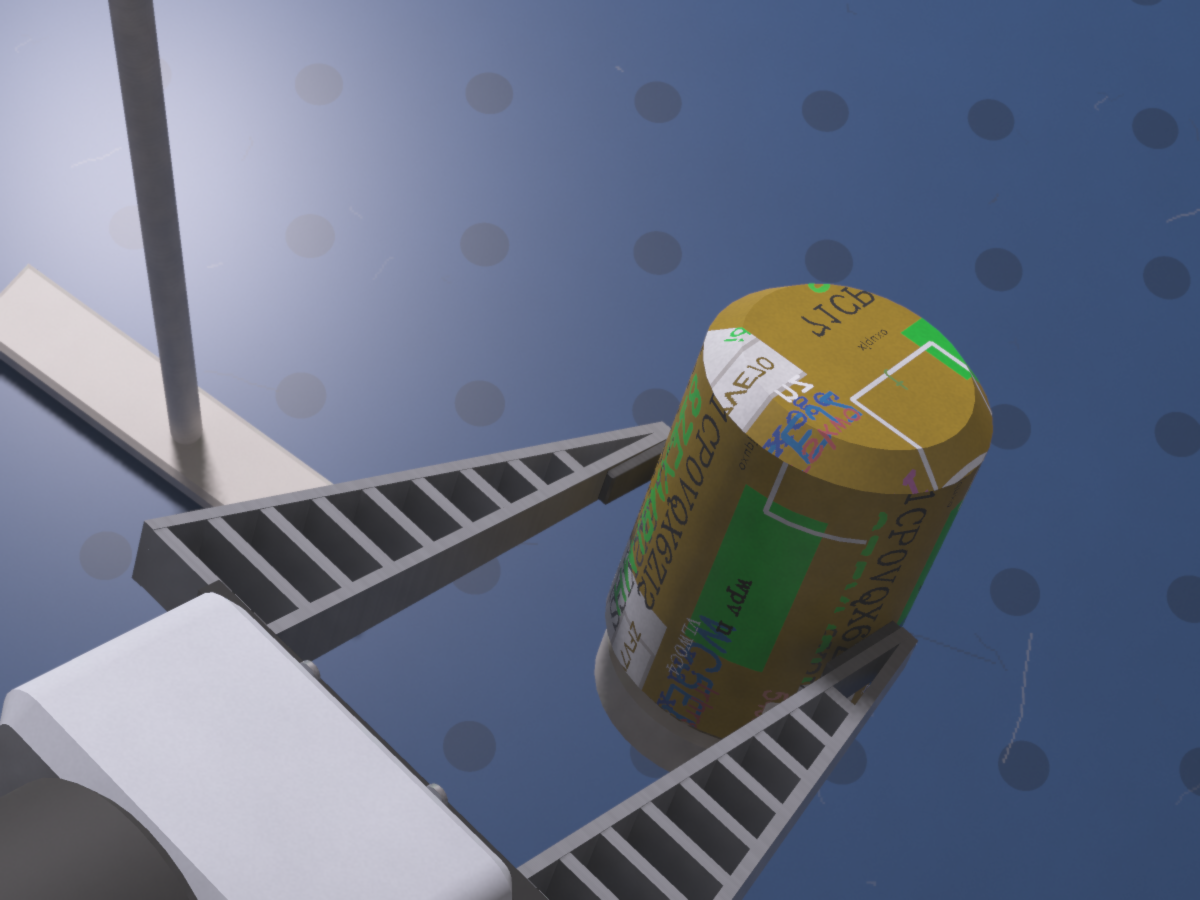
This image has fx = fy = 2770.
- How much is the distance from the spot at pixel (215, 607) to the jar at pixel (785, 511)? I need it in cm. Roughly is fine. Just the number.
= 11
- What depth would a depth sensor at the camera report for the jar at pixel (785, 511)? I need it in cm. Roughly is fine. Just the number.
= 54
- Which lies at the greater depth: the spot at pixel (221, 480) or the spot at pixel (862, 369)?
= spot at pixel (221, 480)
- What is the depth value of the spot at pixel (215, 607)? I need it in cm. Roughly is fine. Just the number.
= 50
